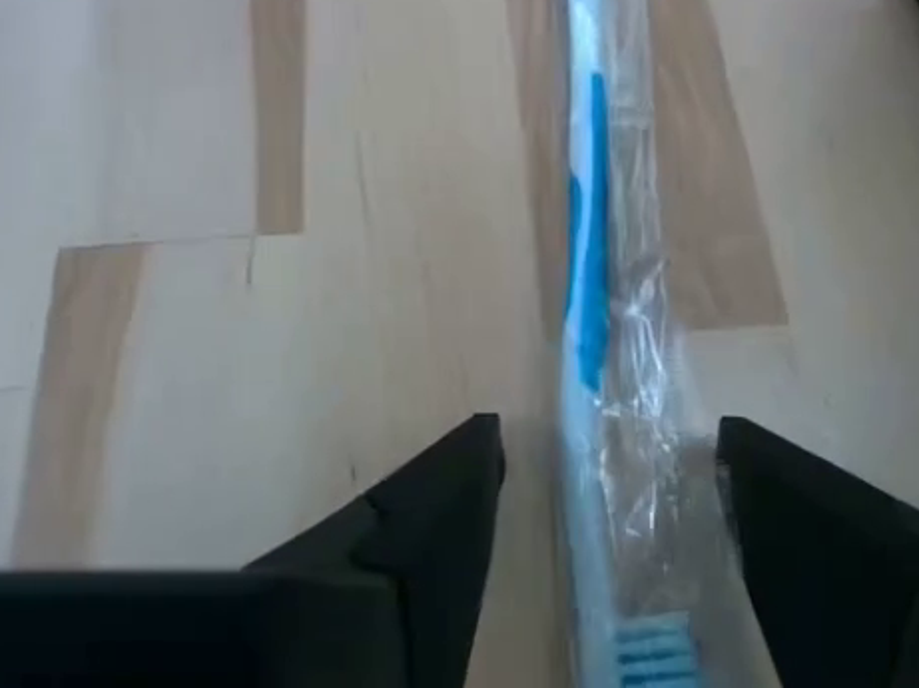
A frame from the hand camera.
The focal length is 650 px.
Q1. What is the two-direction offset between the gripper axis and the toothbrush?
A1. 0.3 cm to the right and 2.3 cm down should do it.

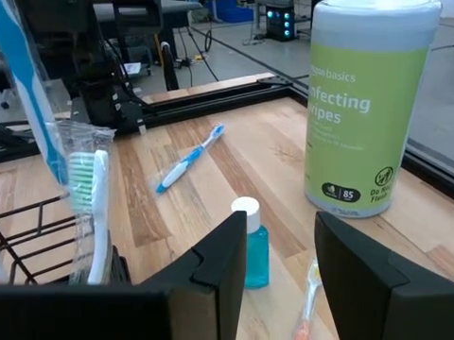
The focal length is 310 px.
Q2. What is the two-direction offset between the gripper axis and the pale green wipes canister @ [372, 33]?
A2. 8.4 cm to the right and 7.3 cm up should do it.

